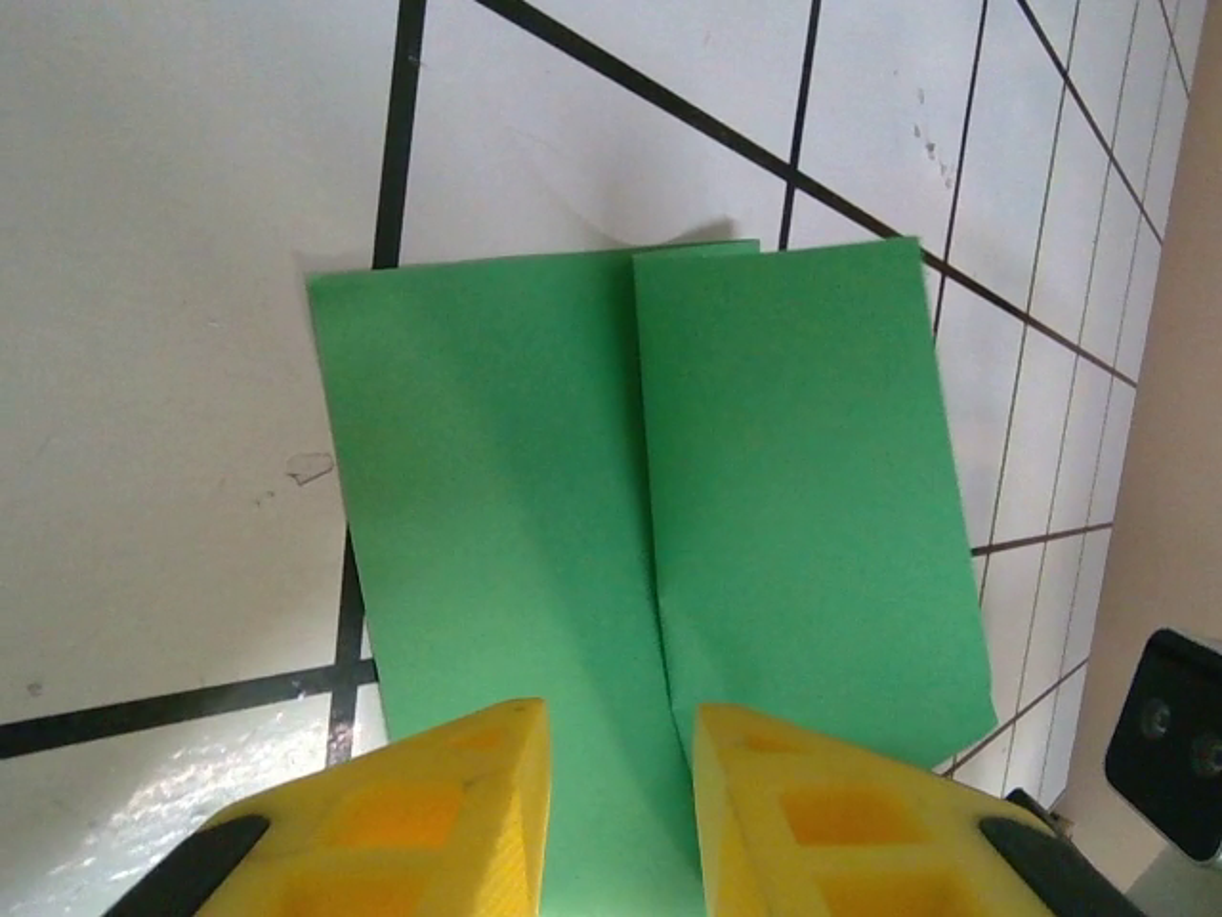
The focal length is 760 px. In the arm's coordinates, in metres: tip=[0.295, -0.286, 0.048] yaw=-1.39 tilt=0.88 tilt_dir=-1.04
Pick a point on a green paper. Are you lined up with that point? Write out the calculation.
Green paper: pixel (816, 587)
Going straight down, the gripper lands at: (437, 650)
Error right in the image ≈ 0.057 m
Error up in the image ≈ 0.004 m
Image right, in the arm's axes = (cos(yaw), sin(yaw)) = (cos(-1.39), sin(-1.39)) = (0.180, -0.984)
Image up, in the arm's axes = (-sin(yaw), cos(yaw)) = (0.984, 0.180)
Move = error right * image right + error up * image up = 0.057 * (0.180, -0.984) + 0.004 * (0.984, 0.180) = (0.014, -0.055) m
Goal = tip + move = (0.295, -0.286) + (0.014, -0.055) = (0.309, -0.341) m
Length of the move = sqrt(0.014^2 + (-0.055)^2) = 0.057 m
Lined up (within 0.02 m)? 0.057 >= 0.02, so no
